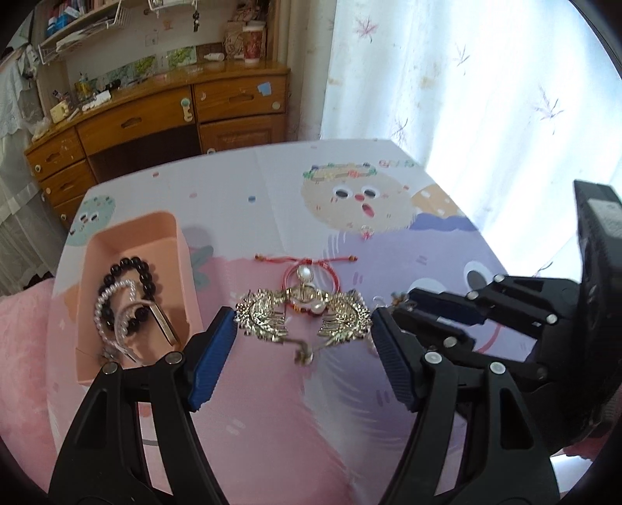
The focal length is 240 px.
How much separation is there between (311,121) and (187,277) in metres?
0.650

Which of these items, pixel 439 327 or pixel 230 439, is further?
pixel 230 439

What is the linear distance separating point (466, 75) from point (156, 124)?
3.006 feet

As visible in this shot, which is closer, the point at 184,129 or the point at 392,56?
the point at 392,56

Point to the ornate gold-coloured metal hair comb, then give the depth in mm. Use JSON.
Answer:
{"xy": [303, 317], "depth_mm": 222}

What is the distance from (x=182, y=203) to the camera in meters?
0.308

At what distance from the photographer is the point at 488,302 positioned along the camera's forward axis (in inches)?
4.63

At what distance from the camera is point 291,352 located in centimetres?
20.0

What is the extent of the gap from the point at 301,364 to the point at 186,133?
88.0 cm

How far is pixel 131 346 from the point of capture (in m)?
0.177

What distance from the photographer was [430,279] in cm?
26.0

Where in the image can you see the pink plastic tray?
[183, 249]

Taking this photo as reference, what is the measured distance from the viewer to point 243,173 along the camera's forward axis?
0.357 m

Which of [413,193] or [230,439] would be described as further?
[413,193]

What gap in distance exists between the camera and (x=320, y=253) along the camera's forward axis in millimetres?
272

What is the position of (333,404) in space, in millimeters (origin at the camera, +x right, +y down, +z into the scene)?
(24, 140, 171)

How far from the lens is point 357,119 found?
0.545 m

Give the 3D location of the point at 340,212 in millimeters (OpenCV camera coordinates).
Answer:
(48, -41, 318)

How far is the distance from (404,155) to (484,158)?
0.195m
